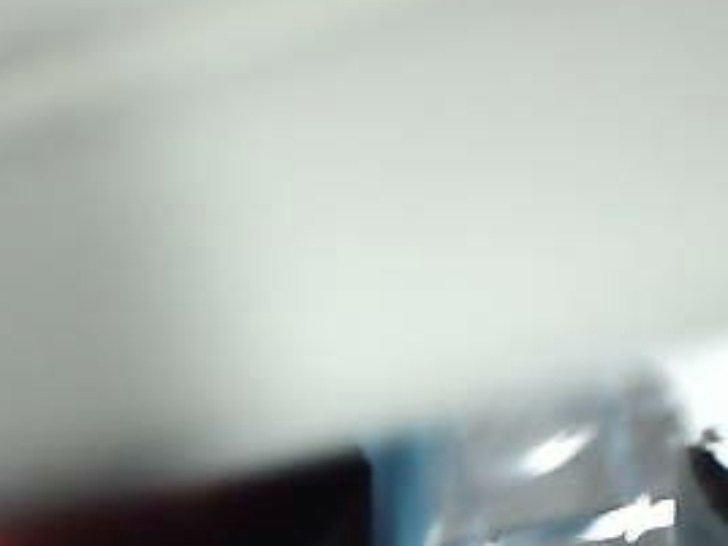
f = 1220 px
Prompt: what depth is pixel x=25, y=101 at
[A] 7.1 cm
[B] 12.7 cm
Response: [A]

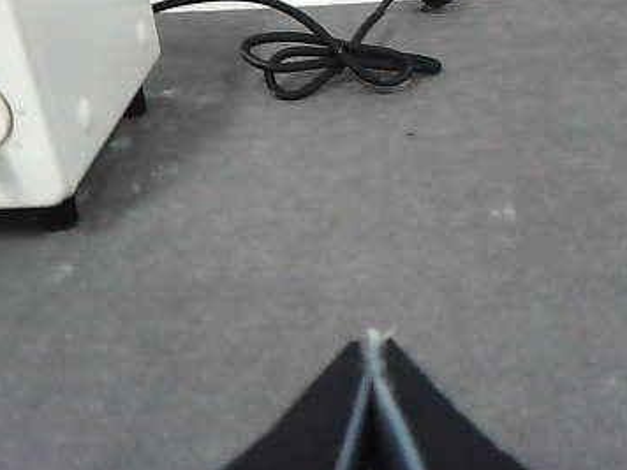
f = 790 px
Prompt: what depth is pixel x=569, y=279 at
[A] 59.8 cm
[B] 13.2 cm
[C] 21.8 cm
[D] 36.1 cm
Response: [D]

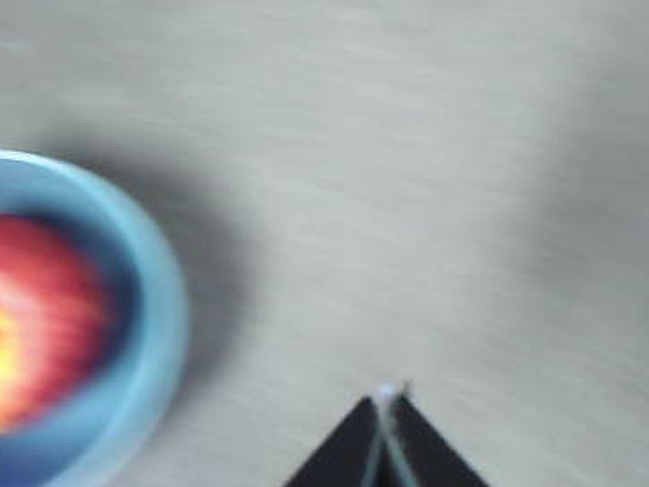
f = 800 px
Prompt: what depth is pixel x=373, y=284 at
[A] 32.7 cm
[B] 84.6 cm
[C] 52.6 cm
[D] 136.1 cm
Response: [A]

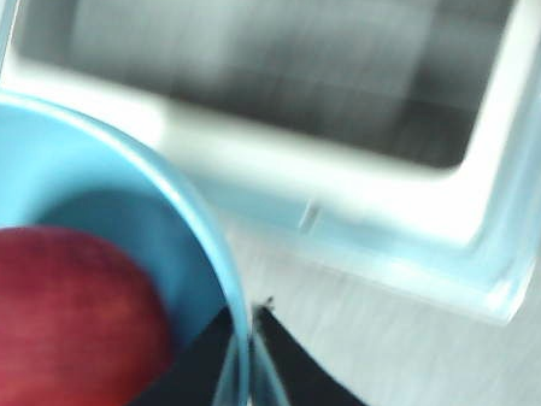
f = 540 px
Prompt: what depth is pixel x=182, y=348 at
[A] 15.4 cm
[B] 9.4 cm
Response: [A]

